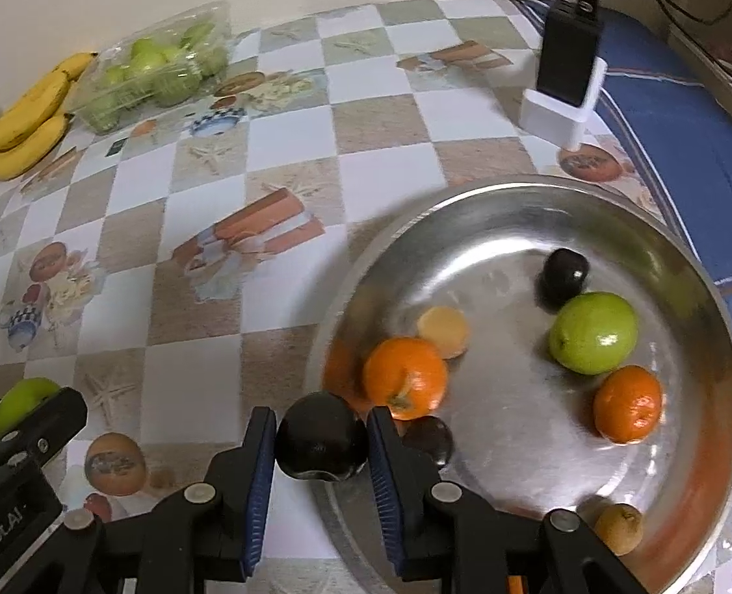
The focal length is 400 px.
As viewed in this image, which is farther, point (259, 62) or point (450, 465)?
point (259, 62)

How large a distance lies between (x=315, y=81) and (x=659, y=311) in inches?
12.16

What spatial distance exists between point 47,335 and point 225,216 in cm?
17.2

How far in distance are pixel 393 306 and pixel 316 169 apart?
11.8 cm

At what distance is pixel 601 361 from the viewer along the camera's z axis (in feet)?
0.519

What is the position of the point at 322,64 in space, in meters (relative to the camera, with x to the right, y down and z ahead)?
(-0.033, -0.213, 0.318)

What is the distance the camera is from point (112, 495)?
17.9cm

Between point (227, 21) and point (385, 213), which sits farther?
point (227, 21)

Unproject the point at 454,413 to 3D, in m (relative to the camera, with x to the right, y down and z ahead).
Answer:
(0.044, 0.056, 0.184)

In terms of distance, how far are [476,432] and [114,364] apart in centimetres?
21.9

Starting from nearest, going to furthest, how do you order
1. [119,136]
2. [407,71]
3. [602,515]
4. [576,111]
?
[602,515], [576,111], [407,71], [119,136]

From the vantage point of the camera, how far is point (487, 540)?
0.063 metres

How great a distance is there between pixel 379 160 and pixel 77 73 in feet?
1.339

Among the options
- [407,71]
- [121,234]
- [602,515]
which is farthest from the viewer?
[407,71]

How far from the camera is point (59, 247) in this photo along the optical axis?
271 mm

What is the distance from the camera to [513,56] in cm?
30.0

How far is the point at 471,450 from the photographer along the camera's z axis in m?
0.175

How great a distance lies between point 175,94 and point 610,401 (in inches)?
16.22

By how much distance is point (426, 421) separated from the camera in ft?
0.555

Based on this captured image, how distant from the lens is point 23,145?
326mm

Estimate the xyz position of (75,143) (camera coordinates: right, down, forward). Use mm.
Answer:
(-327, -185, 346)

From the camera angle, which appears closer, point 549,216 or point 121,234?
point 549,216

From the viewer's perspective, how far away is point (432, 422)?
16.9 cm
